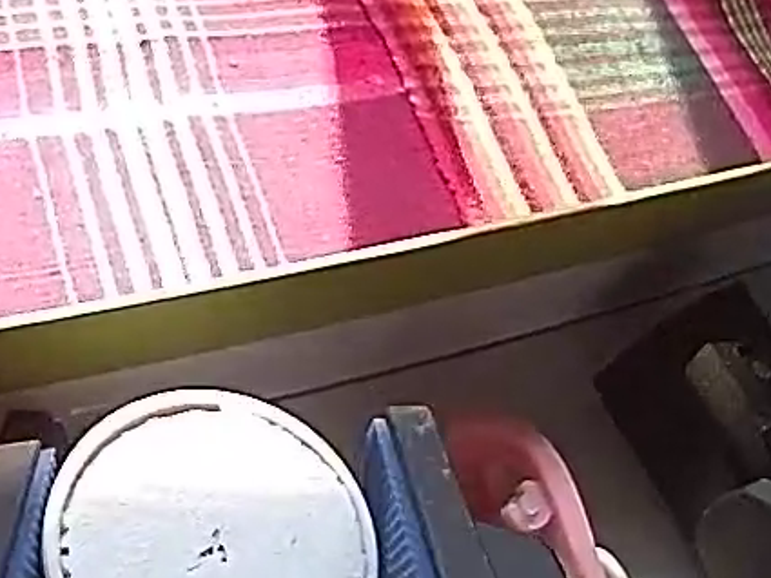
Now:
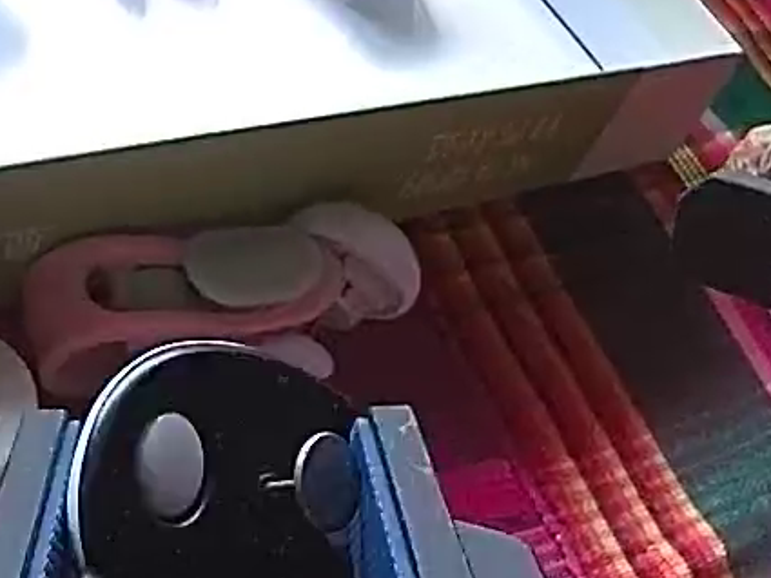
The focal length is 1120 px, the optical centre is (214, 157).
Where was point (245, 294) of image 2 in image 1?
out of view
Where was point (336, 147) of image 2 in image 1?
out of view
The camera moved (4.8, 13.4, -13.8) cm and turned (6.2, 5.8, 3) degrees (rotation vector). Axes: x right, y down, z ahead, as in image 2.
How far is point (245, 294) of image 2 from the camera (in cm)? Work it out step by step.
Same point in image 1: out of view, so can't triangulate
Depth ≈ 17.3 cm
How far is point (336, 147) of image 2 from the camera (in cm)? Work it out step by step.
Same point in image 1: out of view, so can't triangulate
Depth ≈ 18.6 cm
